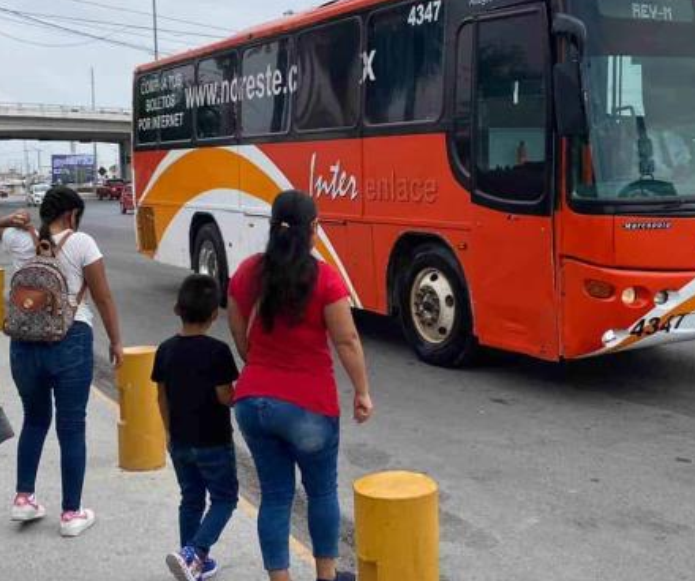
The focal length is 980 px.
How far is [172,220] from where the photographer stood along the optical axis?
44.7 feet

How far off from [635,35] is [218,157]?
650 cm

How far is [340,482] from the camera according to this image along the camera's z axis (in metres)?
5.65

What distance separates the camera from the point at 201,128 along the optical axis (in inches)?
498

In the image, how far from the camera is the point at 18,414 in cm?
721

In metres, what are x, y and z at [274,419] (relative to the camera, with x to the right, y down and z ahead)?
(-0.26, 0.46, 3.61)

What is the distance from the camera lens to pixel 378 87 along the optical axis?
8.83m

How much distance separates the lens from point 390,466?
19.3 ft

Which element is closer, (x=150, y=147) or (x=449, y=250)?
(x=449, y=250)

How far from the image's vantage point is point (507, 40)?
7.25 meters

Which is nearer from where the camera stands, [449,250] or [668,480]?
[668,480]

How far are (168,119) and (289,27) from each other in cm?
390

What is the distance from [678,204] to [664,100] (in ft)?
2.49

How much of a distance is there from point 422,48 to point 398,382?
2.82m

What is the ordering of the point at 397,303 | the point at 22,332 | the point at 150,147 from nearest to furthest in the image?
the point at 22,332 < the point at 397,303 < the point at 150,147

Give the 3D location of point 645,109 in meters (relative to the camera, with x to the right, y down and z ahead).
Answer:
(2.07, -1.26, 6.70)

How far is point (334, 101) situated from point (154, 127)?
17.8 feet

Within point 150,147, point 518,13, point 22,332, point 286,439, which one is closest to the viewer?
point 286,439

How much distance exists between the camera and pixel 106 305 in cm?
464

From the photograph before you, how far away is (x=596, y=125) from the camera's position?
21.7 feet

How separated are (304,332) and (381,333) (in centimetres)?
673

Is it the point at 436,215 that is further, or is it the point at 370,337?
the point at 370,337

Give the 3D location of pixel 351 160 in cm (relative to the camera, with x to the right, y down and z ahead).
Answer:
(4, -124, 929)
